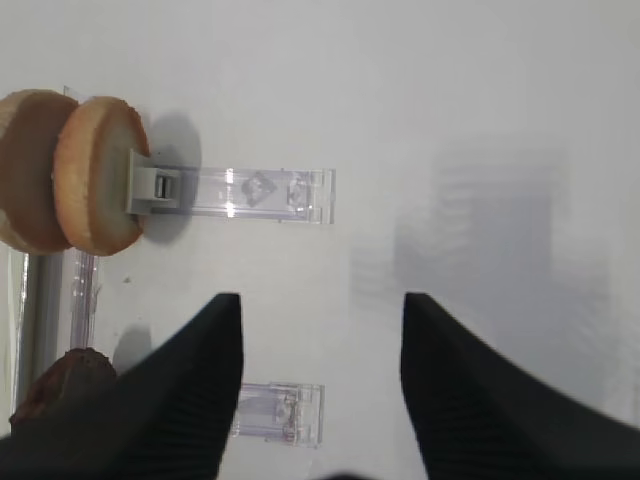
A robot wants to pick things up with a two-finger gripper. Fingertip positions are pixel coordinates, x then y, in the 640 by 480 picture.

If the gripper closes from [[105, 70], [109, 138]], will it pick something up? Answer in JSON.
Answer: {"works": false, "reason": "finger_hits_object"}

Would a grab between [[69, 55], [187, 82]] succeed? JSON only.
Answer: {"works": false, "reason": "misses"}

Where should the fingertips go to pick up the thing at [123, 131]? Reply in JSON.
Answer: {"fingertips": [[42, 208], [156, 142]]}

